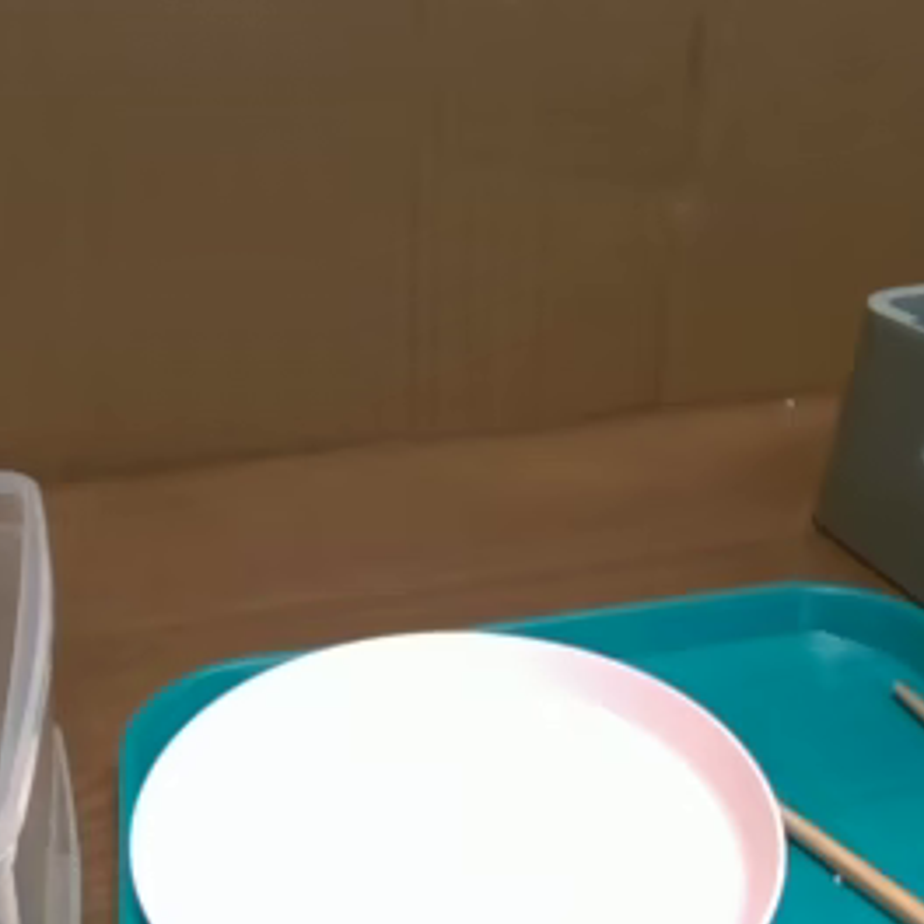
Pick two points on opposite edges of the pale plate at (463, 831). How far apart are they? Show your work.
Actual size ≈ 18.0 cm
Opposite edges: (131, 861), (785, 861)
Size in the image = 785 - 131 = 654 px
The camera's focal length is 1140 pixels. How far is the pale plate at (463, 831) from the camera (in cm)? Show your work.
Depth = focal length * actual size / size in the image = 1140 * 18.0 / 654 = 31.4 cm
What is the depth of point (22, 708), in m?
0.239
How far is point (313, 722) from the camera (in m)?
0.383
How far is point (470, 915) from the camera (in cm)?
31.7
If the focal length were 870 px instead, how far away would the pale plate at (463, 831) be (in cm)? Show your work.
Depth = focal length * actual size / size in the image = 870 * 18.0 / 654 = 23.9 cm
